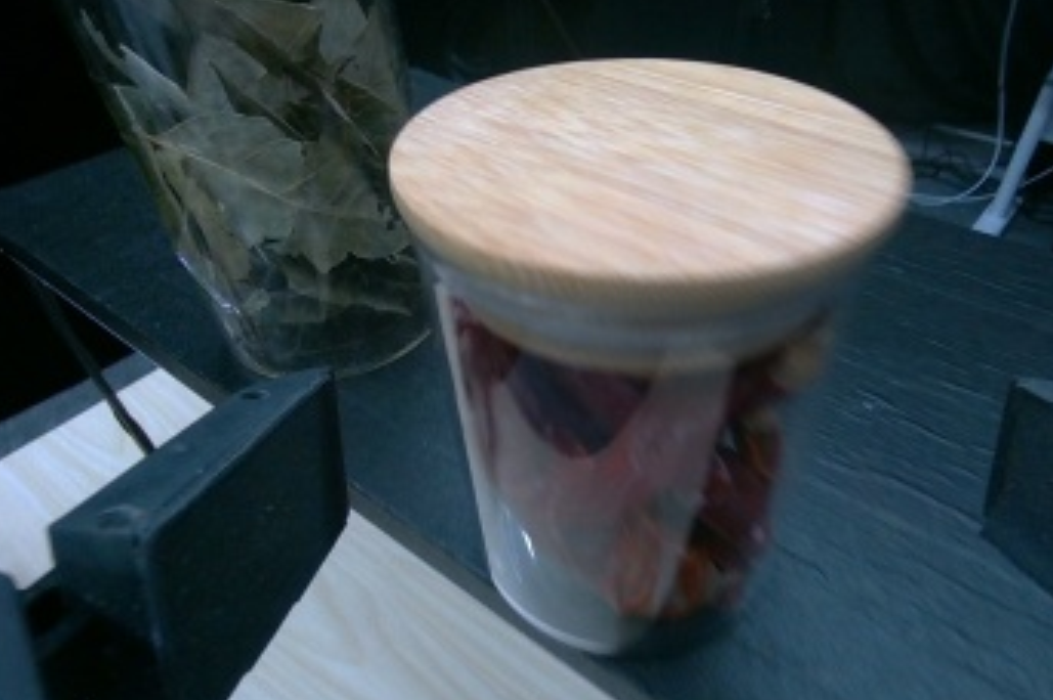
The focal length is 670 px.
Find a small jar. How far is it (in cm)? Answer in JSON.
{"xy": [652, 201], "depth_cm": 7.8}
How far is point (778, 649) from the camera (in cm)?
12.4
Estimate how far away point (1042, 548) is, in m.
0.08
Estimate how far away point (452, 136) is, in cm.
9.1
